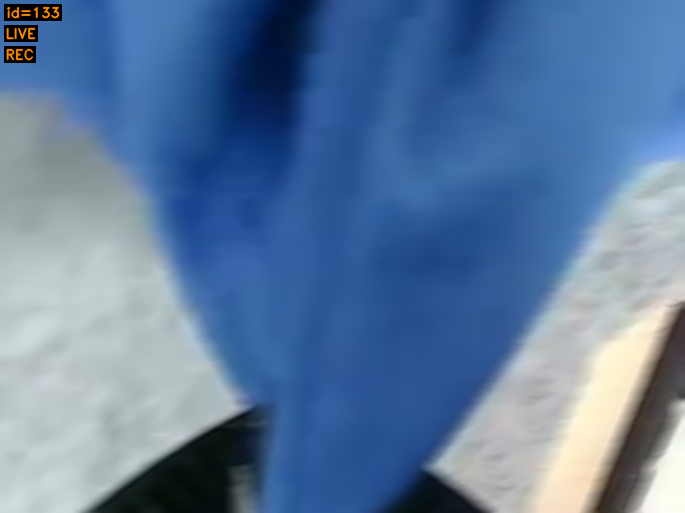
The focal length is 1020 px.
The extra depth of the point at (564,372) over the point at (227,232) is 5.9 cm.
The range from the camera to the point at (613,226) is 17.2 cm.
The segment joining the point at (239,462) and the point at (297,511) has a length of 1.0 cm.
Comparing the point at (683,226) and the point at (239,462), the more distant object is the point at (683,226).
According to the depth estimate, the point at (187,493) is 11.4 cm from the camera.
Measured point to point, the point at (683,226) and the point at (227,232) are 9.0 cm apart.
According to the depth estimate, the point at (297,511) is 11.7 cm from the camera.
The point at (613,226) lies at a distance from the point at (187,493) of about 9.1 cm.
